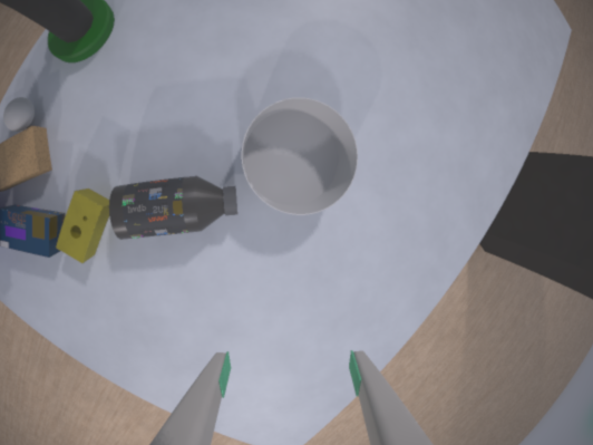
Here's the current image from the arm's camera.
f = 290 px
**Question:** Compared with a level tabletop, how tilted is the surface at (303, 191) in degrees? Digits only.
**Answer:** 0

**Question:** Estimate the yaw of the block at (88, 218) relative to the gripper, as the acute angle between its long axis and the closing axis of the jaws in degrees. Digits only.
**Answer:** 58

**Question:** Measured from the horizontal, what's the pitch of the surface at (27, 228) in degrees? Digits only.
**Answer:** 0

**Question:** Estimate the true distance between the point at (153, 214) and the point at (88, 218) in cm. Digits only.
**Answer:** 8

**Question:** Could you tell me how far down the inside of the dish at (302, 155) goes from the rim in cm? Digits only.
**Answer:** 5

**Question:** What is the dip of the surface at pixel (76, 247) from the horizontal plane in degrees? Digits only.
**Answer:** 0

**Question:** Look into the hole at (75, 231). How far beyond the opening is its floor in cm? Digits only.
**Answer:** 1

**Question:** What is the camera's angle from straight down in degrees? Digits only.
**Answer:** 16

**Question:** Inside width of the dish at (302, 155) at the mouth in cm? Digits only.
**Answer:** 12

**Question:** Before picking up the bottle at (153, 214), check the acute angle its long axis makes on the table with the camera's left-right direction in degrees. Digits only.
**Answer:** 2

